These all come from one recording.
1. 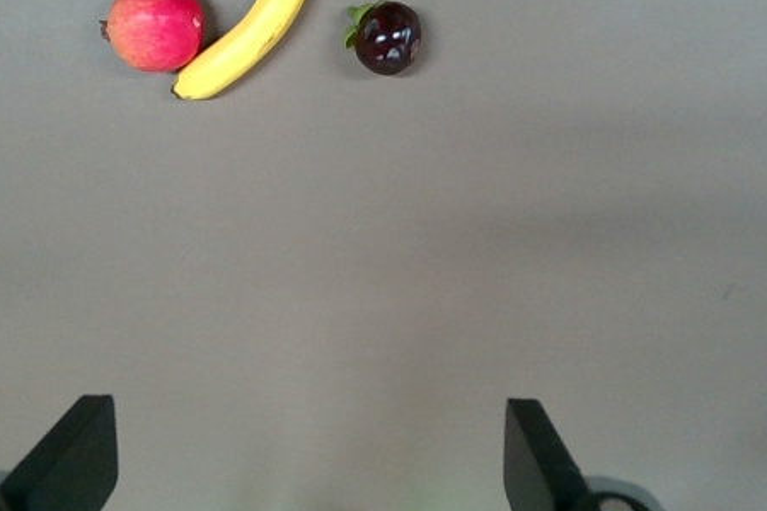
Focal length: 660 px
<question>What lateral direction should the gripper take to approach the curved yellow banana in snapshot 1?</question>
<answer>Left.</answer>
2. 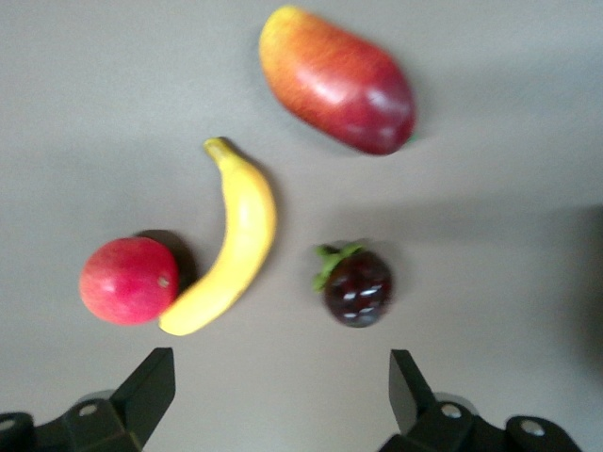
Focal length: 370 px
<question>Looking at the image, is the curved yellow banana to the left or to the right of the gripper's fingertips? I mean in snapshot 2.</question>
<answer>Left.</answer>
